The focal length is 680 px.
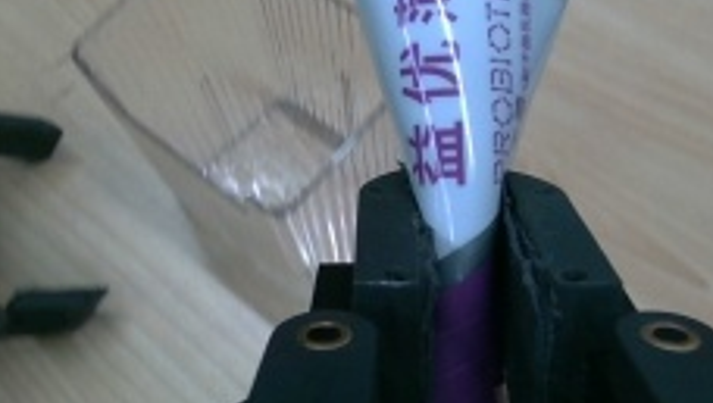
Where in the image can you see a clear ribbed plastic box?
[251, 145]

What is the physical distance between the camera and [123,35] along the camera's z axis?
10.30 inches

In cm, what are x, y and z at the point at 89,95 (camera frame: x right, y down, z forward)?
(-14.4, -5.8, 37.6)

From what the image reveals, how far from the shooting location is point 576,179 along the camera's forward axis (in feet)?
1.065

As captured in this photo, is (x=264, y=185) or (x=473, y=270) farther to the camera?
(x=264, y=185)

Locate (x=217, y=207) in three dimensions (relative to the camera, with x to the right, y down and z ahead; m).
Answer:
(-0.052, 0.002, 0.263)

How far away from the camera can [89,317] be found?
31.9cm

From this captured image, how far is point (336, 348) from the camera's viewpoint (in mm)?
68

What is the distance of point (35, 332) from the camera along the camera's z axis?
286 millimetres

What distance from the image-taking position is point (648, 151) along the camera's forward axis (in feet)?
1.078

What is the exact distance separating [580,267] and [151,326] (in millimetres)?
271

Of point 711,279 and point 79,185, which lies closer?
point 711,279

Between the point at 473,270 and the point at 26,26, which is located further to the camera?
the point at 26,26

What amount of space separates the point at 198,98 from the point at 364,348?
0.860 ft

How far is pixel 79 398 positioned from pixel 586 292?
277 mm

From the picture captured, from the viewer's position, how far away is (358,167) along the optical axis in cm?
22.8

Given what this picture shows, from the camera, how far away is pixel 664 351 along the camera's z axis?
65mm
